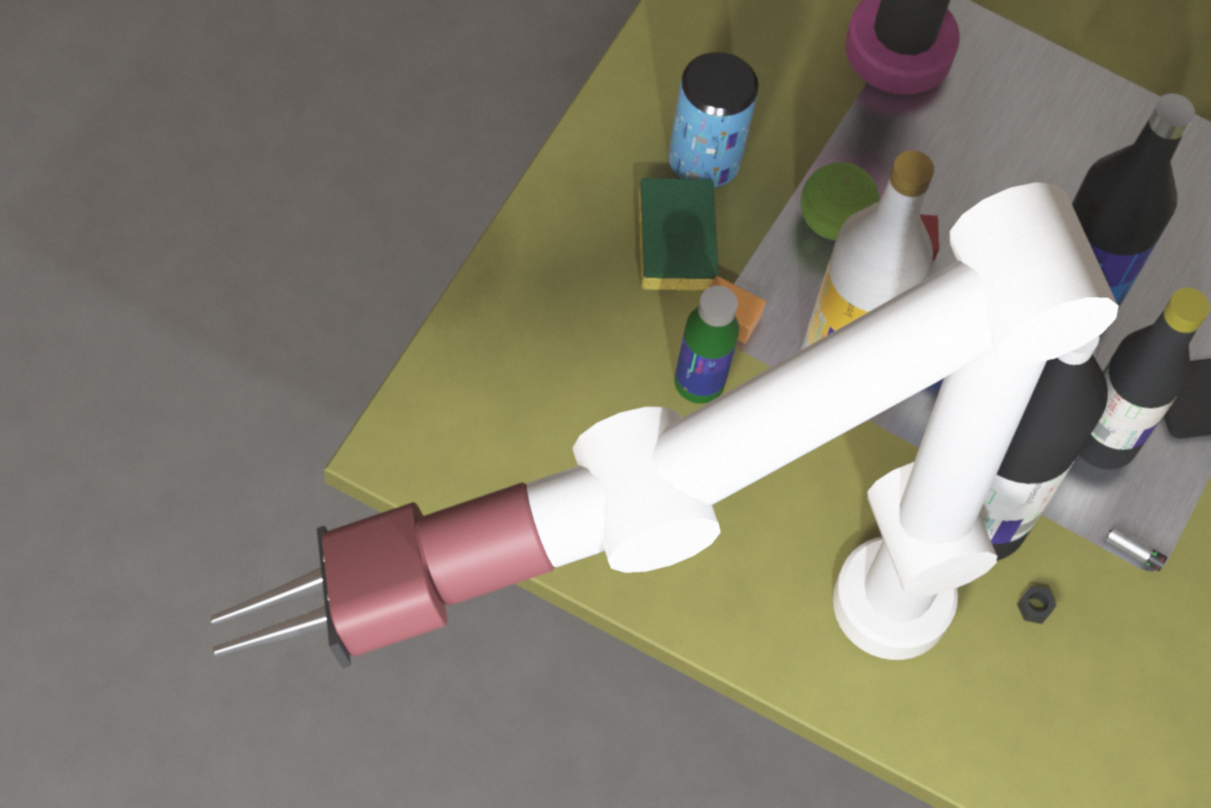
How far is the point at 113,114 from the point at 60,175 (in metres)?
0.121

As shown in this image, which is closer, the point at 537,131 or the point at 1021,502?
the point at 1021,502

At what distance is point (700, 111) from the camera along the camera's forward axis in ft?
5.950

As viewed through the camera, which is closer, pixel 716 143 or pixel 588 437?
pixel 588 437

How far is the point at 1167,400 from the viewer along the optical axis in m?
1.709

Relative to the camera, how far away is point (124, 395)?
2.797m

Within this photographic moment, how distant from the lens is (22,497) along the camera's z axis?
2722 millimetres

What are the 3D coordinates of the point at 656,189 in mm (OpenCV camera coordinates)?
(44, -188, 1882)

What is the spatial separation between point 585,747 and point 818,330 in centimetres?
100.2

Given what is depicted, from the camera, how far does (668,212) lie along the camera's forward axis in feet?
6.143

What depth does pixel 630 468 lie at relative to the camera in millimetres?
1331

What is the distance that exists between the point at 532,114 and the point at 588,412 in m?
1.306

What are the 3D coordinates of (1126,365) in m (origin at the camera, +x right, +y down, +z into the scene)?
(0.411, -0.030, 1.697)

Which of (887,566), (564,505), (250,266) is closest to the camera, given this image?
(564,505)

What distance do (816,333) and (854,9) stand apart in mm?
368

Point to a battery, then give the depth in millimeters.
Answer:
(1136, 548), 1773 millimeters

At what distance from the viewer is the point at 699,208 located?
1877 mm

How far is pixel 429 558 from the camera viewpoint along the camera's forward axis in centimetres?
134.3
